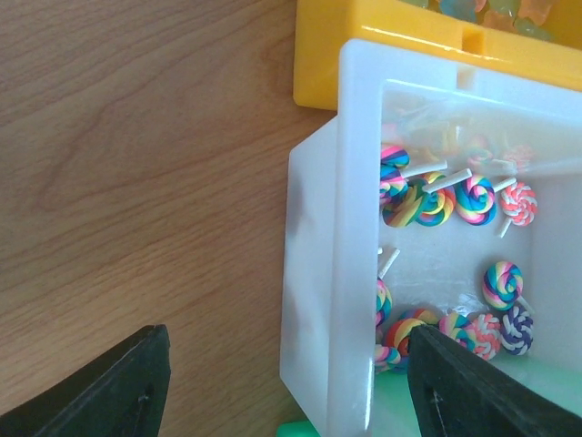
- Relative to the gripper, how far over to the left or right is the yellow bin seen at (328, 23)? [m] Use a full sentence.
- Lining my fingers up with the yellow bin seen at (328, 23) takes a sideways move of 0.012 meters to the right.
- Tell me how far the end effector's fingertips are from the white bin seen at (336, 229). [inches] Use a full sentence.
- The separation between the fingertips and the white bin seen at (336, 229) measures 1.4 inches.
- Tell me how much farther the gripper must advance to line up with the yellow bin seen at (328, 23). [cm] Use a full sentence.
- The along-axis distance from the fingertips to the yellow bin seen at (328, 23) works out to 5.8 centimeters.
